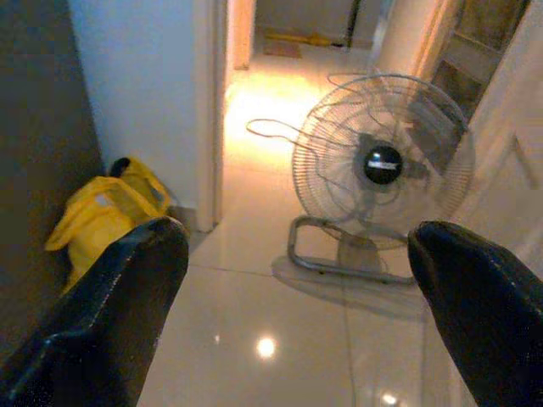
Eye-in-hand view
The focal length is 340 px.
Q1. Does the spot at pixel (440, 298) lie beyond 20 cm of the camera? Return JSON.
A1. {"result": false}

